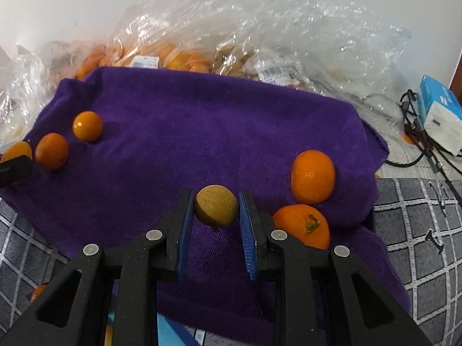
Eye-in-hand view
Which object, the purple towel or the dull yellow-brown round fruit seen at (215,207), has more distance to the camera?
[A] the dull yellow-brown round fruit
[B] the purple towel
[B] the purple towel
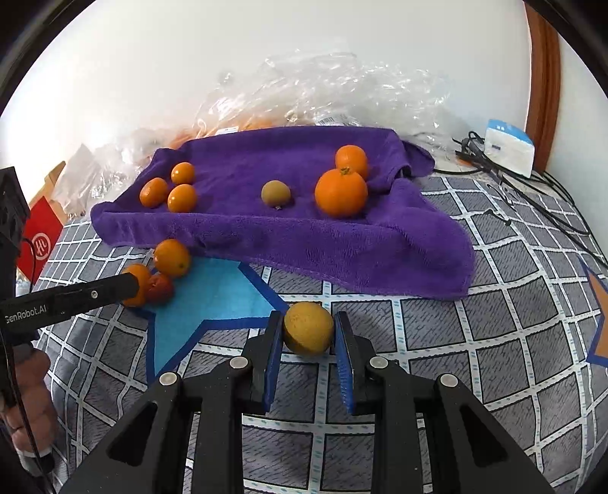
Which object, the small red fruit seen at (159,288) or the purple towel, has more distance to the camera?
[A] the small red fruit
[B] the purple towel
[A] the small red fruit
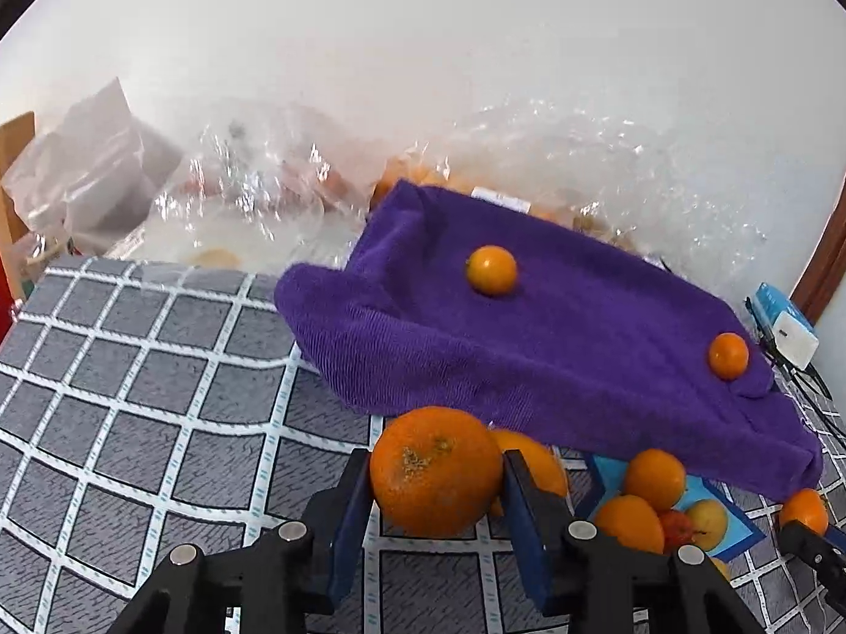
Which object, the large orange seen at (437,462) or the purple towel, has more distance to the camera?
[A] the purple towel
[B] the large orange
[A] the purple towel
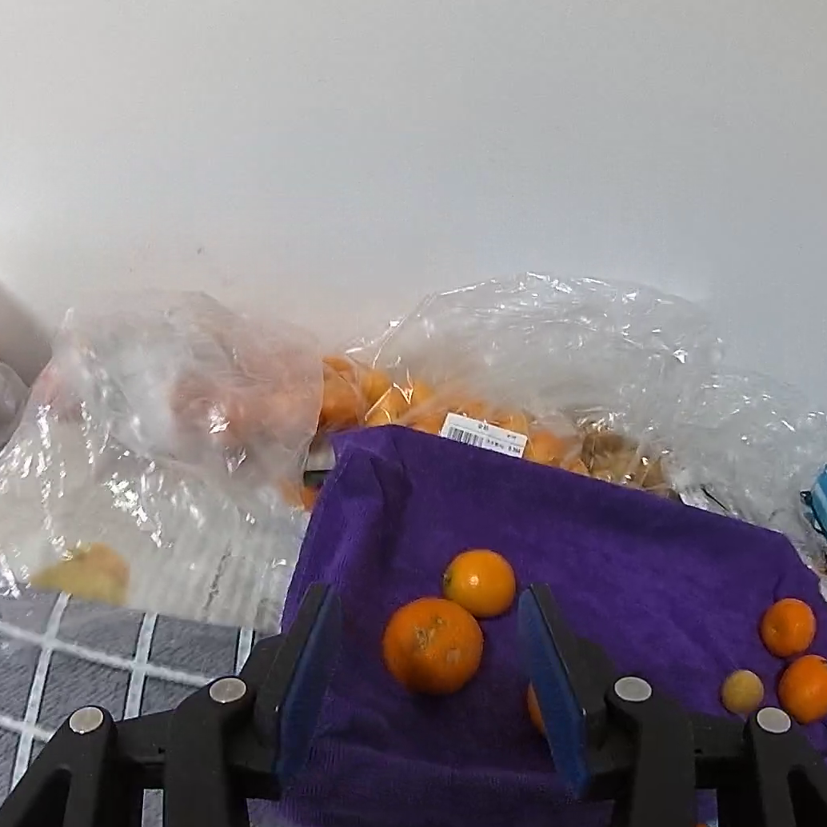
Which object, the orange fruit seen at (430,646) or the purple towel, has more distance to the camera?
[A] the purple towel
[B] the orange fruit
[A] the purple towel
